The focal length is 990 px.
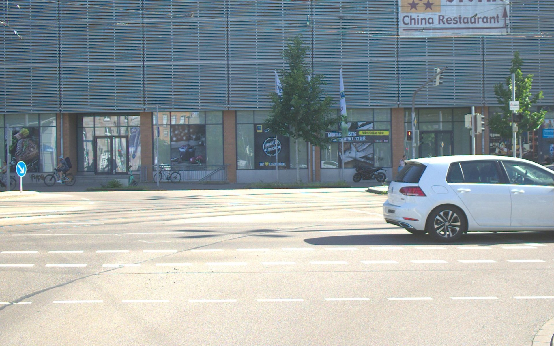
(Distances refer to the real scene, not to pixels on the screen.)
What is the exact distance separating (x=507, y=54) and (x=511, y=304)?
177 feet

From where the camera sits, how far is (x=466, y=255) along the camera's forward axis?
14.4 metres

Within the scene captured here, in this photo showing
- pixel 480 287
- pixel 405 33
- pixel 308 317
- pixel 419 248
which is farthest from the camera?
pixel 405 33

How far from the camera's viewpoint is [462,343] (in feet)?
27.1

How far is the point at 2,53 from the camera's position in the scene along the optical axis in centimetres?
6331

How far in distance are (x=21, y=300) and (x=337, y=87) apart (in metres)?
52.9

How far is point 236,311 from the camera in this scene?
959cm

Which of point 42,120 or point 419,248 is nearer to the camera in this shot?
point 419,248

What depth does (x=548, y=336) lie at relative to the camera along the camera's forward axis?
28.2 feet

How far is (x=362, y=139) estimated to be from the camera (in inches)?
2478

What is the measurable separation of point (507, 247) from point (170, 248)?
17.5 ft

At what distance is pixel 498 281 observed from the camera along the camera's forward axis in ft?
39.2

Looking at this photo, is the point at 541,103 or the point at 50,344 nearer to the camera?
the point at 50,344

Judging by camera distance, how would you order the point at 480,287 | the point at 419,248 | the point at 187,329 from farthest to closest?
the point at 419,248
the point at 480,287
the point at 187,329

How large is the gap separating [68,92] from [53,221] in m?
42.5

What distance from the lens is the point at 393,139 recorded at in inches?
2473

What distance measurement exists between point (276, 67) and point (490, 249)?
47.8 metres

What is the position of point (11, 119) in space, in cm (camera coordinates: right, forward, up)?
(-1708, 6409, 323)

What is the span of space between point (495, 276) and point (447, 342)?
4341 millimetres

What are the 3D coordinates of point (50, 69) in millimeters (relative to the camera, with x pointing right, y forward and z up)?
(-14379, 63303, 6339)

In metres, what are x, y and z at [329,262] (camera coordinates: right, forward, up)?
(0.75, 13.57, -1.27)

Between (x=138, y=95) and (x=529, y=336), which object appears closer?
(x=529, y=336)

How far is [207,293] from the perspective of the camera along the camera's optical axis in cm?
1088
